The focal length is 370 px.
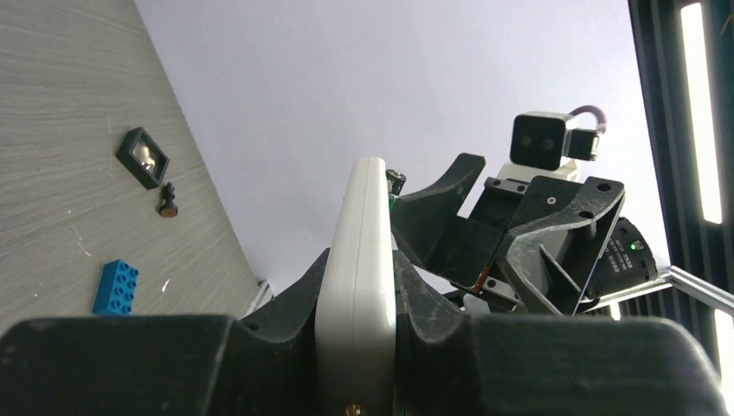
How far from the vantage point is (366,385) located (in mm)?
75

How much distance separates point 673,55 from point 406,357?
2812 mm

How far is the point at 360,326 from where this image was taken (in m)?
0.074

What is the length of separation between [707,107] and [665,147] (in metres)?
0.424

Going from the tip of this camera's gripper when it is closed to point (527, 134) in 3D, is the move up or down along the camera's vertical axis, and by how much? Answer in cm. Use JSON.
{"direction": "up", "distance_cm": 7.8}

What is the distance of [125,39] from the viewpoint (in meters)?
0.636

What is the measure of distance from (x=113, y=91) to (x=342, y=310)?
0.645m

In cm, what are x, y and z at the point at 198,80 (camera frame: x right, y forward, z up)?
(-34.4, 75.9, 26.3)

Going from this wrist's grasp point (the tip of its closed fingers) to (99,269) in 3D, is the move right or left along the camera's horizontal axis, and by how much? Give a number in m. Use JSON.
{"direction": "left", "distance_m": 0.308}

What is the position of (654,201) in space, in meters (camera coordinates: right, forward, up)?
(0.663, 0.851, 0.017)

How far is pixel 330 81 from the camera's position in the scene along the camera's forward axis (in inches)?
30.36

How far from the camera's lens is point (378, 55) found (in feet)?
2.500

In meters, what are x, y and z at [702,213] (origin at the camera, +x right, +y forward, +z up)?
(1.980, 2.180, -0.027)

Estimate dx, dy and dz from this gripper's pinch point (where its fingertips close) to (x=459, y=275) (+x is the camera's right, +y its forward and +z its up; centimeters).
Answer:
(6.8, 11.5, -2.8)

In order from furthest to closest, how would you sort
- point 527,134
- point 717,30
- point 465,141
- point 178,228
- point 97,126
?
point 717,30
point 465,141
point 178,228
point 97,126
point 527,134

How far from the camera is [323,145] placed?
0.801 metres

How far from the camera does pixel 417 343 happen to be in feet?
0.214

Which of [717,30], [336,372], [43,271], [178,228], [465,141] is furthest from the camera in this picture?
[717,30]

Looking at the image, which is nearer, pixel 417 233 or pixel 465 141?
pixel 417 233

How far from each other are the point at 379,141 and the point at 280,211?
0.871 feet

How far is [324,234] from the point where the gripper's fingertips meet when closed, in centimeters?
70.7

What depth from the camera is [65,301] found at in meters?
0.377

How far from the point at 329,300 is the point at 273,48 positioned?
0.778m

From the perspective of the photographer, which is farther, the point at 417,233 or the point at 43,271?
the point at 43,271

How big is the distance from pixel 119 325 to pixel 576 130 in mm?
316

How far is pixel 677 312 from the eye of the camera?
274.5cm

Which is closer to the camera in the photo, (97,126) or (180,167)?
(97,126)
